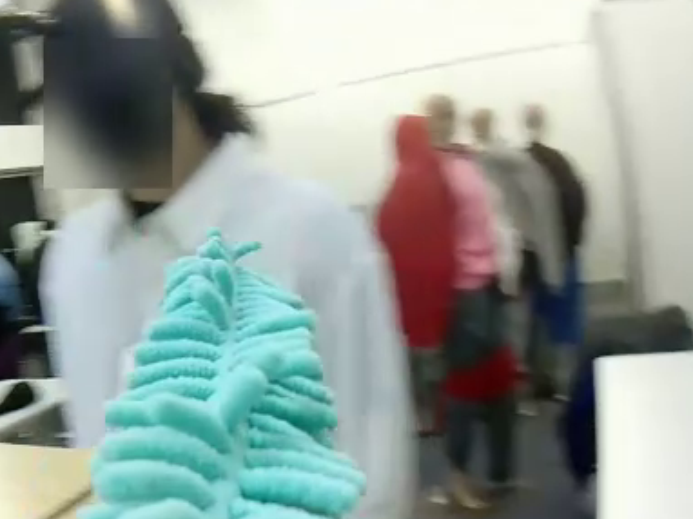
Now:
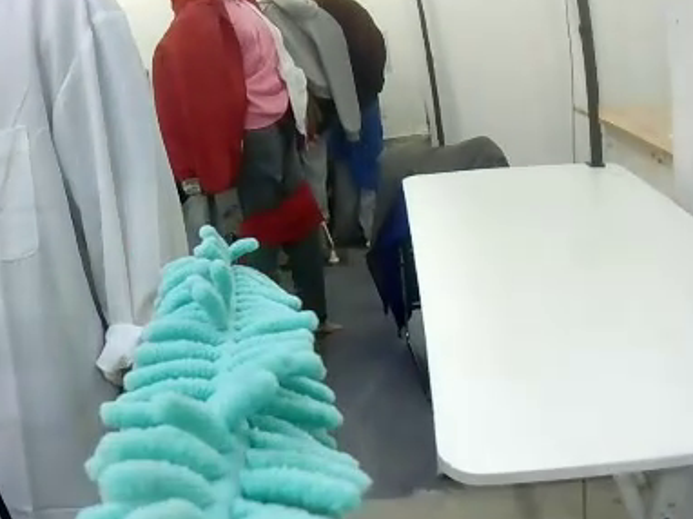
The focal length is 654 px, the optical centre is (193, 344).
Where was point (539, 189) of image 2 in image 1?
out of view
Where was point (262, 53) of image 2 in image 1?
[474, 214]
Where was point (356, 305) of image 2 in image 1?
[543, 461]
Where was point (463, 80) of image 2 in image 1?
[663, 235]
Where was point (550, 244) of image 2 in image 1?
out of view
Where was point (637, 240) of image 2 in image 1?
out of view
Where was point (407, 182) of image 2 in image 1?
[602, 361]
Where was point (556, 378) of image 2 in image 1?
out of view
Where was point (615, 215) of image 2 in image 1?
out of view
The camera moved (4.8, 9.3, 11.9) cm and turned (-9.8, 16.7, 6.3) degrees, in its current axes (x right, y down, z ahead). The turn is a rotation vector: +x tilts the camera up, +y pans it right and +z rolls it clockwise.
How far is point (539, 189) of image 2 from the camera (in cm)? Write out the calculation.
Match in image 1: out of view, so can't triangulate
Depth ≈ 124.2 cm
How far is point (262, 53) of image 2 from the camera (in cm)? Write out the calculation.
Match in image 1: (474, 214)
Lens distortion: too large to triangulate
Depth ≈ 211.7 cm
